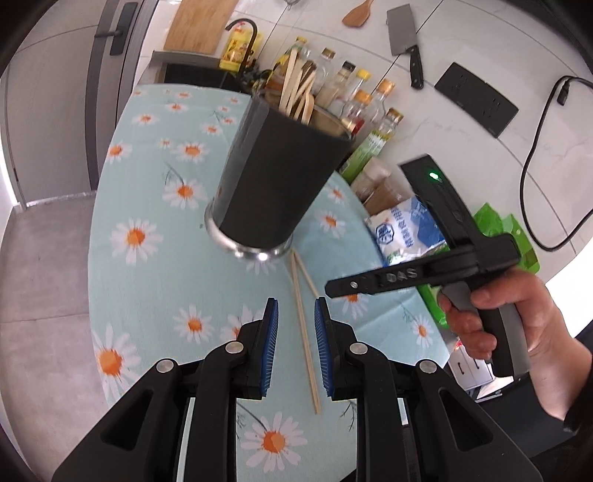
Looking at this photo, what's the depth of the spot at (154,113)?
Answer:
0.348 metres
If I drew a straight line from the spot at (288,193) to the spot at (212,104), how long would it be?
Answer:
0.468 metres
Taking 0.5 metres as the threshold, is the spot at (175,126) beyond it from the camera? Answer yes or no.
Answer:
No
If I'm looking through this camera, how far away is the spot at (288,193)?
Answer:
0.202 metres
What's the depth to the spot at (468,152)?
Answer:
0.317 metres
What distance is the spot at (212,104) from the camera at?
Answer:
0.474 metres
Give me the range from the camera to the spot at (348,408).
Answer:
0.196 metres
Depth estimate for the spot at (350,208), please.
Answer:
0.437 metres
